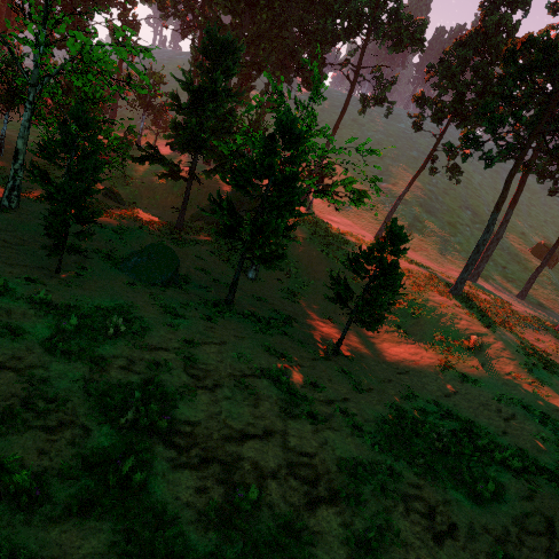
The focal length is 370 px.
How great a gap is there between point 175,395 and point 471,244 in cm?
5216

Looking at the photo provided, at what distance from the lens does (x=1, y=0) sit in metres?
58.1

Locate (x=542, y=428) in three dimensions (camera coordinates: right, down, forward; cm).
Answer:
(1000, 579, 1456)

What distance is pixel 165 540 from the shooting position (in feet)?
18.3

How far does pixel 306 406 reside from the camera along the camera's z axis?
11.3 meters

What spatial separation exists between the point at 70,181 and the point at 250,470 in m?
12.8

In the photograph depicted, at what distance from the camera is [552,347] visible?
25.5 meters

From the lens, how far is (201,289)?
59.8ft

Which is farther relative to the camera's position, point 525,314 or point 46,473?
point 525,314

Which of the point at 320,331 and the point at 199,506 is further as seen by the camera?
the point at 320,331

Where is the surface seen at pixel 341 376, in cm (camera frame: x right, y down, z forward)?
(239, 386, 1448)

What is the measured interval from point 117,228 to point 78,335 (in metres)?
11.1

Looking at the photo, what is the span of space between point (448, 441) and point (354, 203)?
38.7 ft

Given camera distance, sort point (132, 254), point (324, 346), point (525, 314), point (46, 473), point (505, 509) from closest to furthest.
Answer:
point (46, 473), point (505, 509), point (324, 346), point (132, 254), point (525, 314)

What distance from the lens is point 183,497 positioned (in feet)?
21.4

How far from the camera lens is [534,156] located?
35.0 meters

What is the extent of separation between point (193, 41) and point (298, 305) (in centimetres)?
3593

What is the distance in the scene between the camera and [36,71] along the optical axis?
55.3ft

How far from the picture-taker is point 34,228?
17173mm

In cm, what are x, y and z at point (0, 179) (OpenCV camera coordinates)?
(-1806, -641, 2273)

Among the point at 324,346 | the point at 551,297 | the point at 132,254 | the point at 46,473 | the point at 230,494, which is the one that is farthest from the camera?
the point at 551,297

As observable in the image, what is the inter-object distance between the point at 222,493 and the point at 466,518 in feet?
21.0

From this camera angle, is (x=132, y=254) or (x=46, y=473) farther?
(x=132, y=254)
